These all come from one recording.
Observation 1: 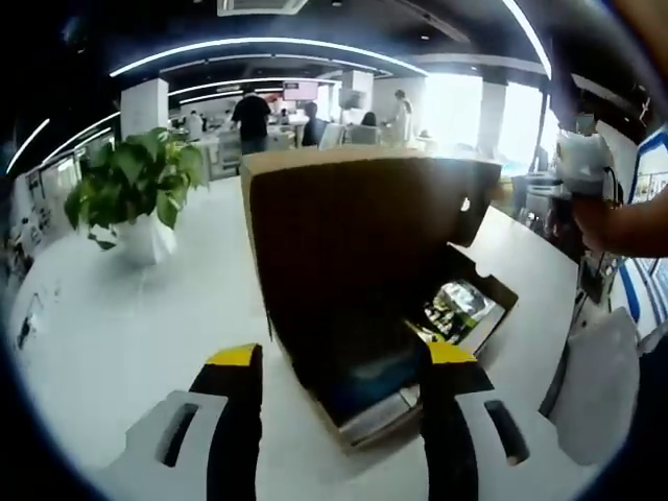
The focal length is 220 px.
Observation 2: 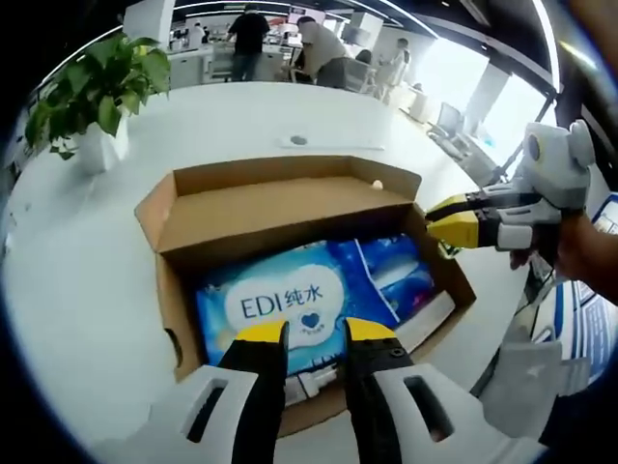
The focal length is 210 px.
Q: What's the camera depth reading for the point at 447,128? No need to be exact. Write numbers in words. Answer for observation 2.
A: Seven feet.
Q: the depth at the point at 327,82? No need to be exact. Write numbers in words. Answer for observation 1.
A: Seventeen feet.
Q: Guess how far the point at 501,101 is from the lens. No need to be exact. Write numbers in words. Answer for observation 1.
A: Ten feet.
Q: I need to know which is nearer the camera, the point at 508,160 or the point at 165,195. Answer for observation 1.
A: The point at 165,195.
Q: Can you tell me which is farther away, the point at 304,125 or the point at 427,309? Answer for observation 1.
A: The point at 304,125.
